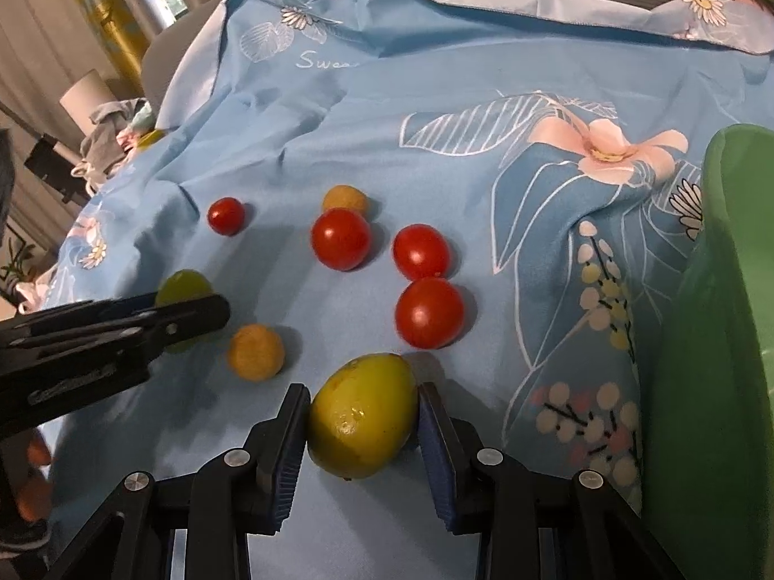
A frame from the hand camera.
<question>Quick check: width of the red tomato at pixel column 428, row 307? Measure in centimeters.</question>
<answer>The red tomato at pixel column 428, row 307: about 2.7 cm.</answer>
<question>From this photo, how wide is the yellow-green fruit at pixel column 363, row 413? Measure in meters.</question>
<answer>0.032 m</answer>
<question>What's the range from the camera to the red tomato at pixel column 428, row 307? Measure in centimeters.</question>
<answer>About 12.9 cm from the camera.</answer>
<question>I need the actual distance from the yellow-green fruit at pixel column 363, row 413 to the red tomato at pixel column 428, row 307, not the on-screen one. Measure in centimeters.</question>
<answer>Roughly 4.9 cm.</answer>
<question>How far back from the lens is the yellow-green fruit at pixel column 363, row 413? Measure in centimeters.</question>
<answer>Estimated at 10.1 cm.</answer>
